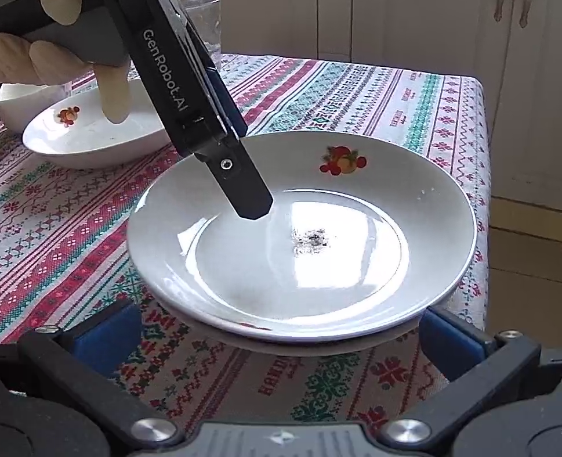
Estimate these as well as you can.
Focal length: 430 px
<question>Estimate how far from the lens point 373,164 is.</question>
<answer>27.8 centimeters or so.</answer>
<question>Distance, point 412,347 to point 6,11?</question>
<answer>25.4 centimeters</answer>
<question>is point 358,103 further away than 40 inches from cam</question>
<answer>nope</answer>
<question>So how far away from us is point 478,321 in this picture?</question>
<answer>Roughly 20.5 centimeters.</answer>
